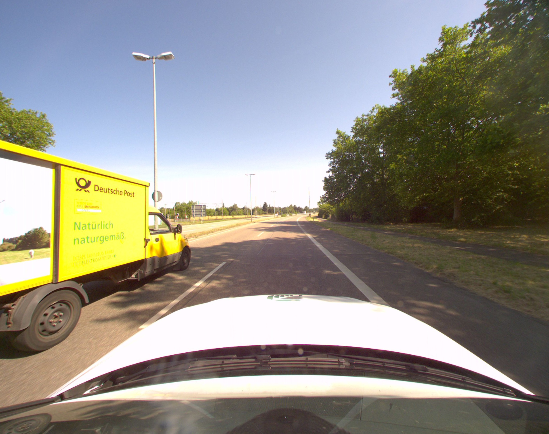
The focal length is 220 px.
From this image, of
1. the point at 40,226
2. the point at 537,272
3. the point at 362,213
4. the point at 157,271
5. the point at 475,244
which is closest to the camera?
the point at 40,226

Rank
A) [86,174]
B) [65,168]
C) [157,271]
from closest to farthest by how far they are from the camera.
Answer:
[65,168] < [86,174] < [157,271]

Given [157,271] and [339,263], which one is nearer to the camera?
[157,271]

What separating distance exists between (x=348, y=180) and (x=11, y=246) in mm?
30606

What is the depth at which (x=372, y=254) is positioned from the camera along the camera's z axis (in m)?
7.76

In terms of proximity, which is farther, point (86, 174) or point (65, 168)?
point (86, 174)

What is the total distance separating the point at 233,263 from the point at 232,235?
9.13 m

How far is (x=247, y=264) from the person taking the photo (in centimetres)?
678

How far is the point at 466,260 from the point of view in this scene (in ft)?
21.8

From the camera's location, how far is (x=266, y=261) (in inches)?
275

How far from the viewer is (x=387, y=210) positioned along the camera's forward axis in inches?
1127

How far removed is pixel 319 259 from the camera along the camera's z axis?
699 centimetres

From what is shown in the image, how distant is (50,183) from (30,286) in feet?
3.71

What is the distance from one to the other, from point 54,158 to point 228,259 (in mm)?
5368

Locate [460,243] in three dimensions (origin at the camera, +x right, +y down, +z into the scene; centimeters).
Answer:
(997, 139, 1121)

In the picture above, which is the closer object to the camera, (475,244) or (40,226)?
(40,226)

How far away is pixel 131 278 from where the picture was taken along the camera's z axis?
4083mm

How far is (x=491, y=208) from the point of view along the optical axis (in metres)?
17.7

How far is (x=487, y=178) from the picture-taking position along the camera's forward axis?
58.7ft

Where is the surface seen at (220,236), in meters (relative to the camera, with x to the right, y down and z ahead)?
(-3.68, 1.35, 15.18)

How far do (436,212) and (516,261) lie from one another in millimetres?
20462

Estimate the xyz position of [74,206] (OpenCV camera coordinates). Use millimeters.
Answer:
(-2563, -137, 2884)

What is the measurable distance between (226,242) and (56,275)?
31.0ft
